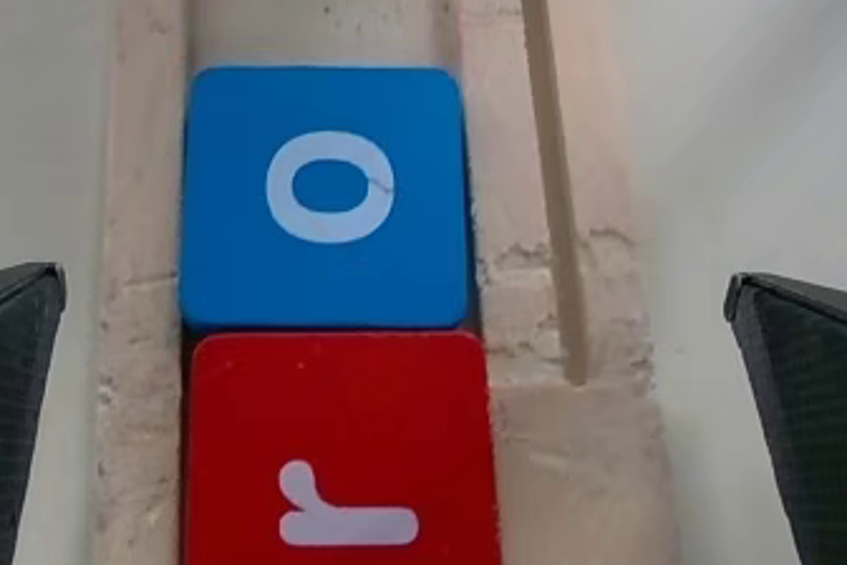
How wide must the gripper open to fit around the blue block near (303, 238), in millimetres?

31

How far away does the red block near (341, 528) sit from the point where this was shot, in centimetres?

9.5

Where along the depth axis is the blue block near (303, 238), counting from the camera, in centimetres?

10.8

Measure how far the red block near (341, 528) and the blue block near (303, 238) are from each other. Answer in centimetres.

3.1

